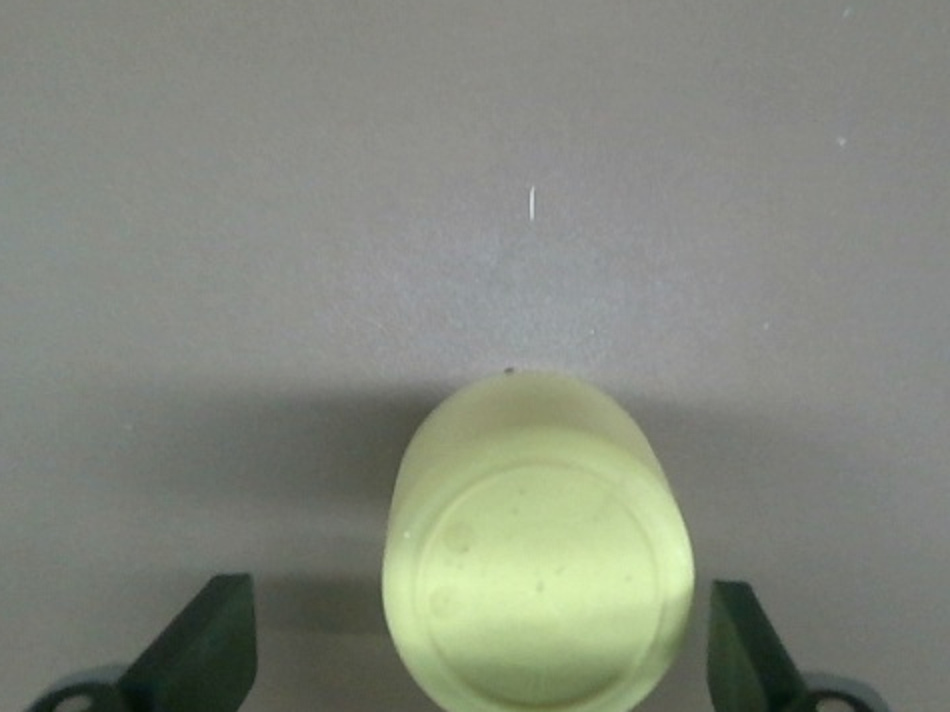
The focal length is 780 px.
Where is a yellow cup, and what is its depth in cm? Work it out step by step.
Position in the image: (539, 573)
Edge pixels: (386, 538), (692, 576)
Apparent size = √((692 - 386)² + (576 - 538)²) = 308 px
Physical size ≈ 5.8 cm
Depth = focal length × physical size / apparent size = 780 × 5.8 / 308 = 14.7 cm
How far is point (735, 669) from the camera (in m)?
0.128
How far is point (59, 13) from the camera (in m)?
0.225
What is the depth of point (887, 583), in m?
0.223
